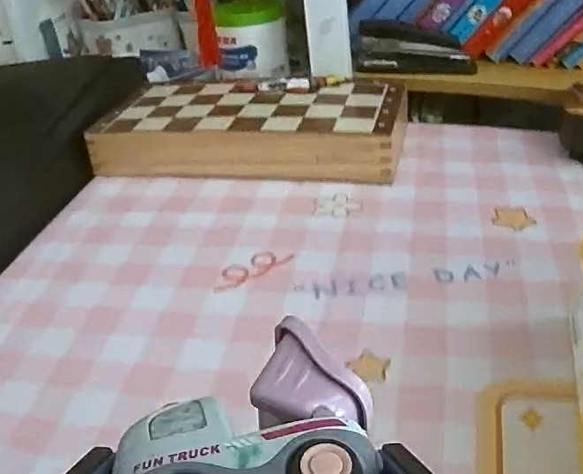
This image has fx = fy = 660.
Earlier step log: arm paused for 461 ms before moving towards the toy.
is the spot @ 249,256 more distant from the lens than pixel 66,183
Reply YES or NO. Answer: NO.
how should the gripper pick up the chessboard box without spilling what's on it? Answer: Keep it level and lift it slowly, since there are small loose items lying on top.
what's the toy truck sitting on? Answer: It's on a surface with a pink and white checked covering that has printed lettering on it.
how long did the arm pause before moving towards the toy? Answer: It paused for 461 ms.
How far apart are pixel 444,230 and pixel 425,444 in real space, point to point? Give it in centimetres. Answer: About 20.8 cm.
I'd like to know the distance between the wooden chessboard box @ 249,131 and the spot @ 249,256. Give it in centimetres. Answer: About 13.2 cm.
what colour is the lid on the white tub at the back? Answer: green
